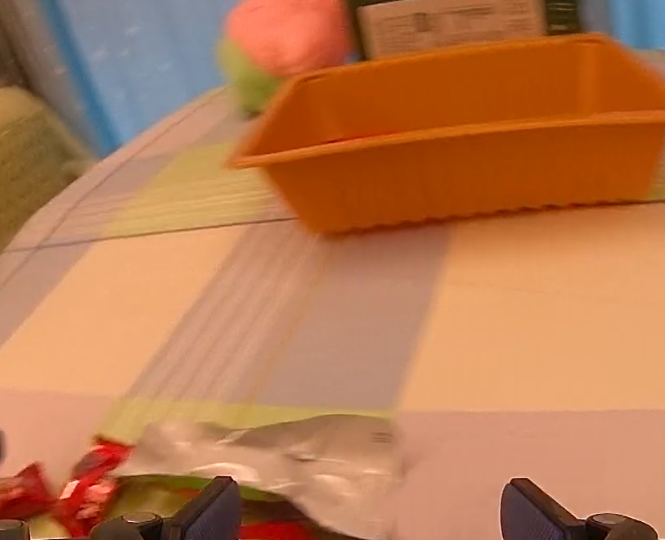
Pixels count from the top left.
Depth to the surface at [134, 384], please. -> 31.8 cm
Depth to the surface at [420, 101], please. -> 49.8 cm
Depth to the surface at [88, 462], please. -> 24.8 cm
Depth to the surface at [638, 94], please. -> 36.9 cm
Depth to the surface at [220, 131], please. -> 66.3 cm
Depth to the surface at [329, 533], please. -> 21.0 cm
